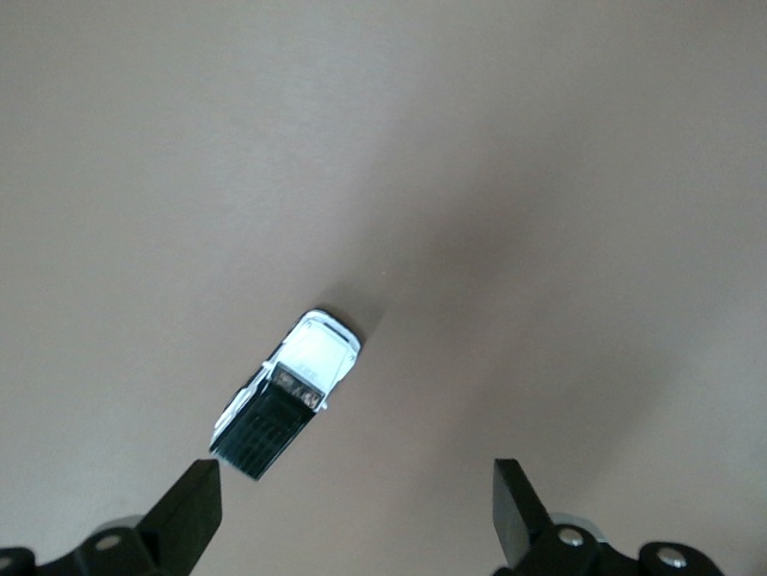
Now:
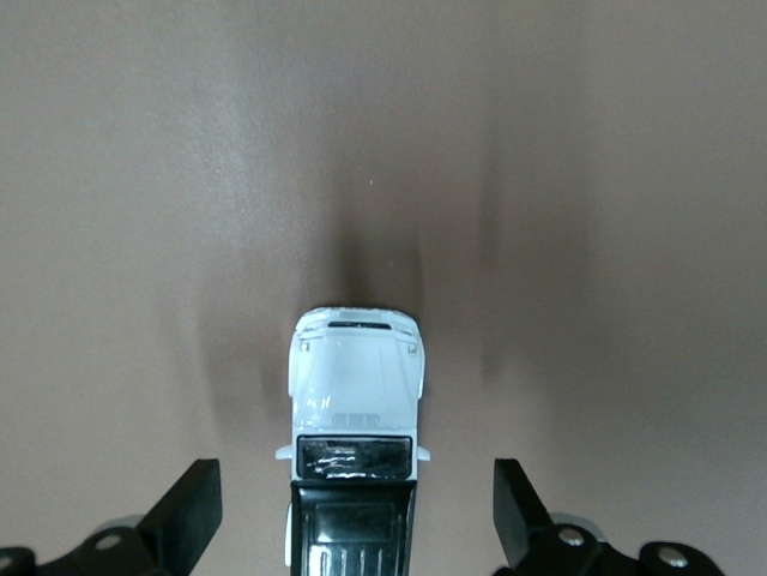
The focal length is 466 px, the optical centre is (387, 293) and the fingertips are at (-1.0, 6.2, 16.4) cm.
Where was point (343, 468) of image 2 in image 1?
[288, 387]
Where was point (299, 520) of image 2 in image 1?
[256, 397]
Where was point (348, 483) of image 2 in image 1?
[287, 395]
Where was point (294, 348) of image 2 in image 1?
[302, 322]
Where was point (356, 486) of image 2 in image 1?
[289, 398]
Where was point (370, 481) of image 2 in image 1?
[297, 400]
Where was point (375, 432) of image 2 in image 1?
[311, 382]
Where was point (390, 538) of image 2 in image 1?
[288, 429]
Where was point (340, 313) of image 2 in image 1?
[331, 322]
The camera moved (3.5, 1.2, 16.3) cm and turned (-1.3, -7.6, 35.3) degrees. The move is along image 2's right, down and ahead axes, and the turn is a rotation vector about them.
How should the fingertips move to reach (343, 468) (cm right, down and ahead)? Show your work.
Same point in image 1: (288, 387)
Lens distortion: small
Corrected for the turn = (288, 387) rotated by (1.3, 7.6, -35.3) degrees = (416, 397)
Disparity in x = 416 - 343 = 73 px
Pixels from centre = 416 - 387 = 29 px
Depth = (focal length × move right - pixels from centre × move ahead) / disparity = (466 × 3.5 - 29 × 16.3) / 73 = (1631 - 472.7) / 73 = 1158.3 / 73 = 15.9 cm
Right of the camera = (x - centre x) × depth / focal length = (343 - 387) × 15.9 / 466 = -1.5 cm
Down from the camera = (y - centre y) × depth / focal length = (468 - 293) × 15.9 / 466 = 6.0 cm
From the fingertips = (right, down, depth) - fingertips = (-1.5, 6.0, 15.9) - (-1.0, 6.2, 16.4) = (-0.5, -0.2, -0.5) cm
Between the fingers? yes
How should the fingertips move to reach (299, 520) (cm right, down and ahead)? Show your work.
Same point in image 1: (256, 397)
Lens distortion: small
Corrected for the turn = (256, 397) rotated by (1.3, 7.6, -35.3) degrees = (396, 422)
Disparity in y = 422 - 520 = -98 px
Pixels from centre = 422 - 293 = 129 px
Depth = (focal length × move down - pixels from centre × move ahead) / disparity = (466 × 1.2 - 129 × 16.3) / (-98) = (559.2 - 2102.7) / (-98) = -1543.5 / (-98) = 15.8 cm
Right of the camera = (x - centre x) × depth / focal length = (299 - 387) × 15.8 / 466 = -3.0 cm
Down from the camera = (y - centre y) × depth / focal length = (520 - 293) × 15.8 / 466 = 7.7 cm
From the fingertips = (right, down, depth) - fingertips = (-3.0, 7.7, 15.8) - (-1.0, 6.2, 16.4) = (-2.0, 1.5, -0.6) cm
Between the fingers? maybe
